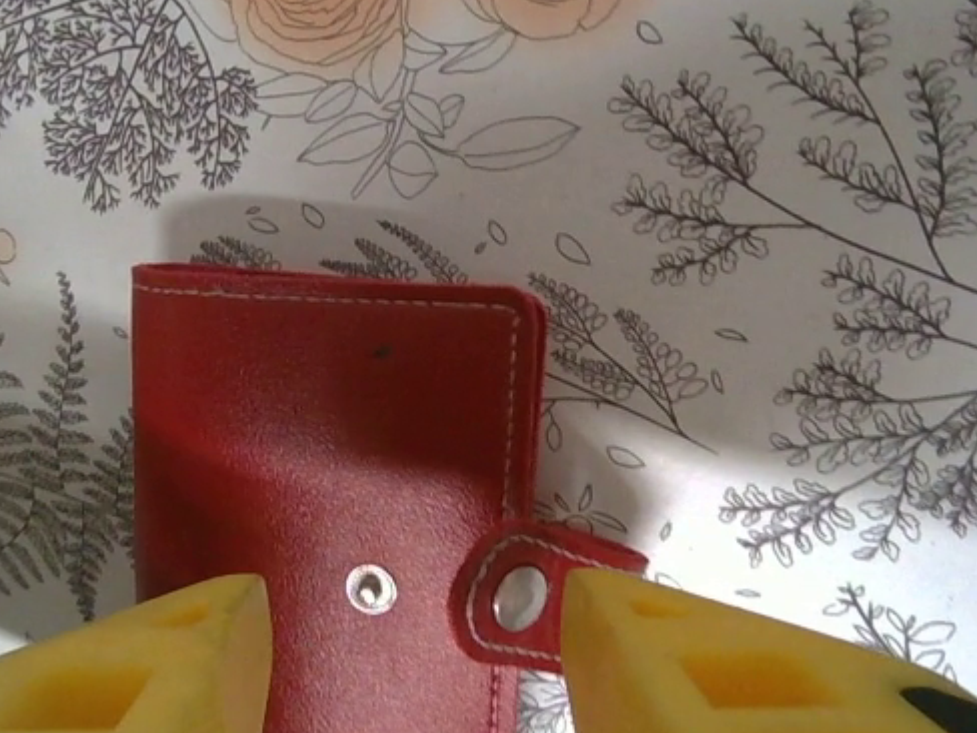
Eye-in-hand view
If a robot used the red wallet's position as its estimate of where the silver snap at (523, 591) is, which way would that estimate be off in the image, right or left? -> left
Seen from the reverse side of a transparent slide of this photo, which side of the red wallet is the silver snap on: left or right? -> left
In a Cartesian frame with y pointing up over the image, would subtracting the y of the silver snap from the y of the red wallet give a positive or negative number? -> positive
